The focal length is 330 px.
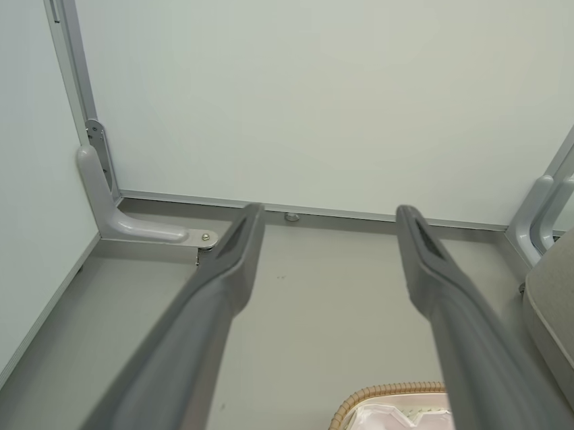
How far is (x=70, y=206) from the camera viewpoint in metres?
0.545

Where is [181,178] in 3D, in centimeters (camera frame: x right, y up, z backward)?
(-21.8, 7.6, -72.1)

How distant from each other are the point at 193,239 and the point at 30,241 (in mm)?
247

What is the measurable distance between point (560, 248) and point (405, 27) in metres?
0.439

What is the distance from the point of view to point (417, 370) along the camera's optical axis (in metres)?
0.525

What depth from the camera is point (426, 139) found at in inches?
24.99

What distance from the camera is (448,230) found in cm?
79.9

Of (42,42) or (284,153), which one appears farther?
(284,153)

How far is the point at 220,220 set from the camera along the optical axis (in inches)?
30.07

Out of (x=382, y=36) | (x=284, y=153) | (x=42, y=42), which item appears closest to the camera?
(x=42, y=42)

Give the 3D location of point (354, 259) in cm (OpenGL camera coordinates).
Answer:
(14.7, -9.8, -71.5)

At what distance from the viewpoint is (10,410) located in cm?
42.3

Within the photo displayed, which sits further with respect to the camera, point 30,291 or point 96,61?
point 96,61

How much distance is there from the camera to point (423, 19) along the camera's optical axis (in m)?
0.513

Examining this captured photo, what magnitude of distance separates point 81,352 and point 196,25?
0.520m

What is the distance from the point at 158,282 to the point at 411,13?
2.026 feet

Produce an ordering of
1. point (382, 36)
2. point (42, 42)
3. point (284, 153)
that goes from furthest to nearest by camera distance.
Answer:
point (284, 153)
point (382, 36)
point (42, 42)

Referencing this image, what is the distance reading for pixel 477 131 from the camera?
0.616 meters

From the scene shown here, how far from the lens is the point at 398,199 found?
0.722m

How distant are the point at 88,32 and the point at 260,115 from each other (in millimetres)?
295

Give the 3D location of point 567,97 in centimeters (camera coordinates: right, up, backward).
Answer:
(52.1, 22.1, -56.1)

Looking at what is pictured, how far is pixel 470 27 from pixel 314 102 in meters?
0.283

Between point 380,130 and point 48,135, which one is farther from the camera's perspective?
point 380,130
